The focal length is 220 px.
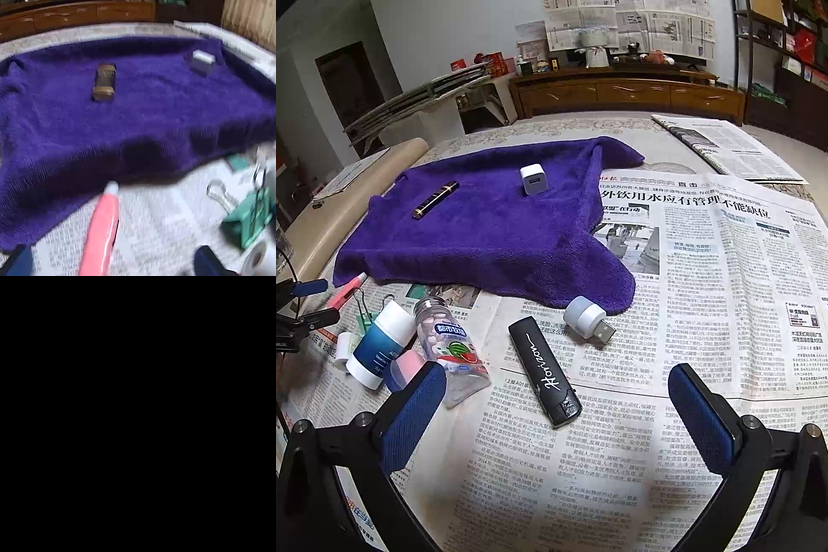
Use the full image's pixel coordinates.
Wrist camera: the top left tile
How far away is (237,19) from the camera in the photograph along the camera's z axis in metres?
2.344

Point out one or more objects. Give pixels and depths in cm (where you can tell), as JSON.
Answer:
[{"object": "pink-and-white pen", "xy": [97, 254], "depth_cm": 10.6}, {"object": "purple towel", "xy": [134, 124]}, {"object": "white charger cube", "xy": [203, 62], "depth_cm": 29.8}, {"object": "white roll", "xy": [272, 271], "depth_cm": 9.3}, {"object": "dark gold-banded tube", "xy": [105, 83], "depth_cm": 23.4}]

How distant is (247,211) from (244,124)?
0.266 ft

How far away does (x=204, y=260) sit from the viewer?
0.289ft

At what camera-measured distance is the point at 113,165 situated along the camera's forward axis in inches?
5.47

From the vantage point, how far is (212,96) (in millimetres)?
263

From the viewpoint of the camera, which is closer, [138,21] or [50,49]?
[50,49]

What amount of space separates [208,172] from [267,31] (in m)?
2.766

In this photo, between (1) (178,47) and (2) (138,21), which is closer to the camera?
(1) (178,47)

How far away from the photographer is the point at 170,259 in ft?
0.390

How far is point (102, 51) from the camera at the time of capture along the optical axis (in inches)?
11.62

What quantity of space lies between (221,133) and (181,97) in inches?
3.59

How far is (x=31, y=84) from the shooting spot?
218 millimetres

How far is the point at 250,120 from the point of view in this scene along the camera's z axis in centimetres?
18.2

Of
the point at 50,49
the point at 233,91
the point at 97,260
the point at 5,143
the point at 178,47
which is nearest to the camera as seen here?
the point at 97,260

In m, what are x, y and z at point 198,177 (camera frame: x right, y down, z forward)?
(0.048, 0.030, 0.170)

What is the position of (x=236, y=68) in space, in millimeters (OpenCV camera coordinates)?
(161, -120, 328)

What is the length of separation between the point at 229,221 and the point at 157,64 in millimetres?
241
